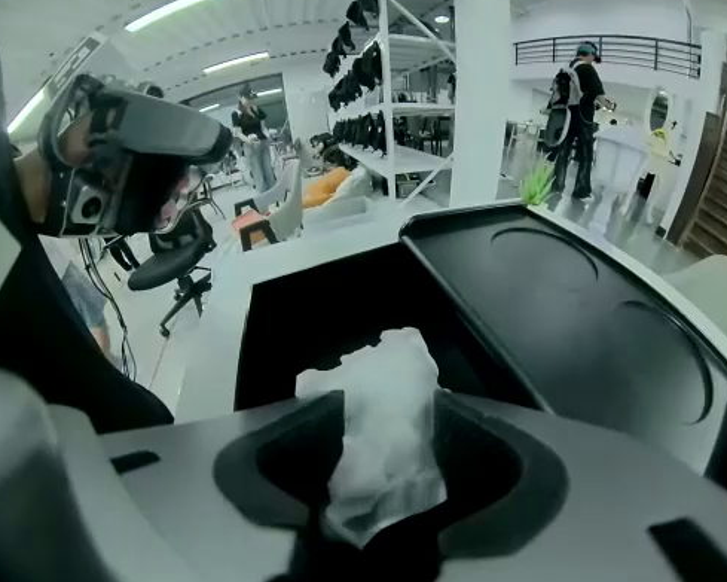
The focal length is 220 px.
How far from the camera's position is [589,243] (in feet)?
0.419

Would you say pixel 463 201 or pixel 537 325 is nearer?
pixel 537 325

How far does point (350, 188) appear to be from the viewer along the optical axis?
2017 mm

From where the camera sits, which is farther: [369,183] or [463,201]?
[369,183]

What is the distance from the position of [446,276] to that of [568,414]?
0.308 feet

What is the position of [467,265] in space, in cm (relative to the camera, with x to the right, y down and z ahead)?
(6.6, -1.6, 13.3)

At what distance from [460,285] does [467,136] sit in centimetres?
147.3

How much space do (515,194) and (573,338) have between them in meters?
2.604

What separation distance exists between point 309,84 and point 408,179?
14.428 feet

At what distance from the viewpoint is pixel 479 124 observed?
1.024 metres

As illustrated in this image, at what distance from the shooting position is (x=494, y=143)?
107.8 cm

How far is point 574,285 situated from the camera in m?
0.104

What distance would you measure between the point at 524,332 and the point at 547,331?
0.044ft

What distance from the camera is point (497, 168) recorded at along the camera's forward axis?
3.877ft

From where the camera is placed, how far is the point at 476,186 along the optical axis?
1272 mm

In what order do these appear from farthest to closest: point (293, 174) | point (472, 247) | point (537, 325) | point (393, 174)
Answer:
point (393, 174)
point (293, 174)
point (472, 247)
point (537, 325)

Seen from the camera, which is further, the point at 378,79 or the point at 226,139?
the point at 378,79

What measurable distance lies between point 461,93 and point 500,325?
1.565m

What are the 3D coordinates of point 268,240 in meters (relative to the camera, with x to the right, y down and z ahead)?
(-0.397, -0.206, 0.895)

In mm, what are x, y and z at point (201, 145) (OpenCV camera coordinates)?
(-96, -82, 102)

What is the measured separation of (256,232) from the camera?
86.0cm

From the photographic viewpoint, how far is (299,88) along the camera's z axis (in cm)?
401.0

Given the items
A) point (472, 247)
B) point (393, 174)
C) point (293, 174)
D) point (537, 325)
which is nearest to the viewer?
point (537, 325)
